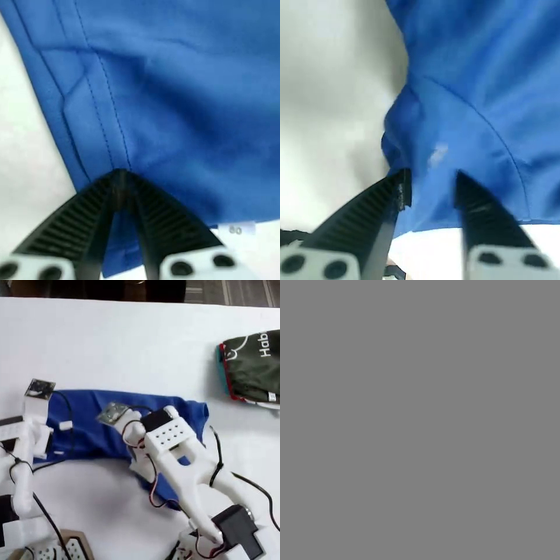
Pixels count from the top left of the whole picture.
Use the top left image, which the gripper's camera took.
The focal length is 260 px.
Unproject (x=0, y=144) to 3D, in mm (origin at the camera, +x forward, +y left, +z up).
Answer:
(126, 66, -2)

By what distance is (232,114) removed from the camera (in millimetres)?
123

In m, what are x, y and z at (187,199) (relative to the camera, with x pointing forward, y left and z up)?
(0.134, -0.024, -0.030)

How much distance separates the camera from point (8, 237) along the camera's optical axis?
140 mm

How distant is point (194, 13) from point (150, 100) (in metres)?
0.041

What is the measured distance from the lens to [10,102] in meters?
0.120

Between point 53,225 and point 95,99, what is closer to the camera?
point 53,225

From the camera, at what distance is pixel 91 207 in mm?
102

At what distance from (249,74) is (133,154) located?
0.065 metres

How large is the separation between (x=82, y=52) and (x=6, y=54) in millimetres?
33

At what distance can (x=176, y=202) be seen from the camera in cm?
10.4

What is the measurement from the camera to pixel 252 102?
0.402 feet

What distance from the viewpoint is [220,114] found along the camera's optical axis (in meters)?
0.123

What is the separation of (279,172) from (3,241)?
14.8cm

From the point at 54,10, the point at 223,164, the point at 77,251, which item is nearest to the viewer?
the point at 77,251

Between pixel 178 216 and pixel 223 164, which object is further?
pixel 223 164

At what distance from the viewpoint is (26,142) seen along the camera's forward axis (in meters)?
0.125

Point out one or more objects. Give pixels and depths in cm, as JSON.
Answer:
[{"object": "small white tag", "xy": [235, 229], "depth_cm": 13.4}]
